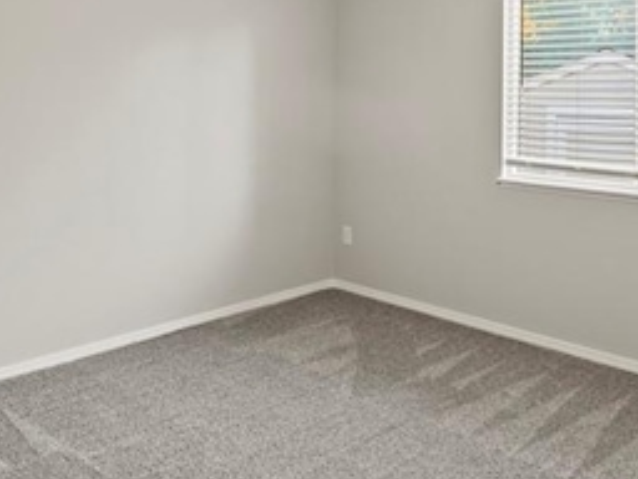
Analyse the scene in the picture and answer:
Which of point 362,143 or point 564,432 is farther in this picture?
point 362,143

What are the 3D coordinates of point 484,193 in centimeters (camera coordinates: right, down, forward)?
(97, -27, 425)

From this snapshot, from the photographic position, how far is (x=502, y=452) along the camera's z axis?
2.93 meters

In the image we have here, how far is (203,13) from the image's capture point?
4.30 m

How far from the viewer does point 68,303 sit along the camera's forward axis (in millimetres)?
4009

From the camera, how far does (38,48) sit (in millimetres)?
3700

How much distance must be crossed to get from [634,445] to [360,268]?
2.45 meters

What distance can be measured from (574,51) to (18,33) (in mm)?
2784

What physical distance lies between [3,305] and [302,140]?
2.07 m

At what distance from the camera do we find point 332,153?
515 centimetres

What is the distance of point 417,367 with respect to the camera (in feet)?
12.5

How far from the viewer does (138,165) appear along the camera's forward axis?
4.18 m

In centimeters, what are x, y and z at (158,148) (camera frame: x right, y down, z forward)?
(-89, -52, 424)

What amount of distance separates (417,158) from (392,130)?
268 millimetres

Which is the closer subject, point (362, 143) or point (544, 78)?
point (544, 78)

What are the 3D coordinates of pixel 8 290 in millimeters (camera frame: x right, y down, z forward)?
(-1480, 226, 3795)

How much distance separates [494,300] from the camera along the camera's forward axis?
4.28m

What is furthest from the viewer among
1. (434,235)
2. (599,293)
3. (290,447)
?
(434,235)

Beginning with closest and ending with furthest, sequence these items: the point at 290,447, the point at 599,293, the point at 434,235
the point at 290,447 < the point at 599,293 < the point at 434,235

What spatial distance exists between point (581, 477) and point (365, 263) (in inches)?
99.5

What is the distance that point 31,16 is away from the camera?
3.65m

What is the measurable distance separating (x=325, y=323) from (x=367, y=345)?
446mm

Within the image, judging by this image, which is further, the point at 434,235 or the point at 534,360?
the point at 434,235
